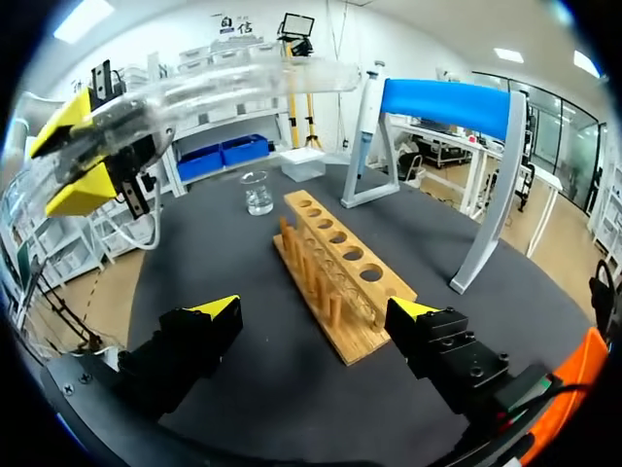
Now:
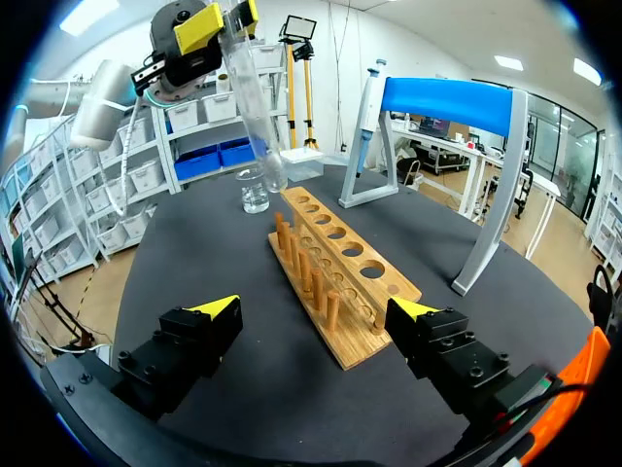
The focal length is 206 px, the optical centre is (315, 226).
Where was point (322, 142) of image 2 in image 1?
[323, 138]
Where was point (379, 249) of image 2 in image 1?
[378, 252]
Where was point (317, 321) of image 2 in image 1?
[321, 320]
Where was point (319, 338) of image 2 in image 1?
[323, 335]
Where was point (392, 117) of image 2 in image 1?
[392, 113]
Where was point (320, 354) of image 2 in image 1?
[324, 351]
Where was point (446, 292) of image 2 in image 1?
[445, 291]
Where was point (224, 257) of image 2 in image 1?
[231, 259]
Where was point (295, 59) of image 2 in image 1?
[295, 57]
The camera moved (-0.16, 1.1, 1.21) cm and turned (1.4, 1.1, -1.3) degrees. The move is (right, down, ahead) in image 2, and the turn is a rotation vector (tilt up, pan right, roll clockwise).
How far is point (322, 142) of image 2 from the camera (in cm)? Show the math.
Match in image 1: (323, 138)
Lens distortion: too large to triangulate
Estimated depth ≈ 247.8 cm
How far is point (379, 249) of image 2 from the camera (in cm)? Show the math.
Match in image 1: (378, 252)
Lens distortion: small
Without the rotation = (378, 252) rotated by (-1.4, -1.1, 1.3) degrees = (373, 258)
Disparity in y = 258 - 249 = 9 px, too small to triangulate
Estimated depth ≈ 31.2 cm
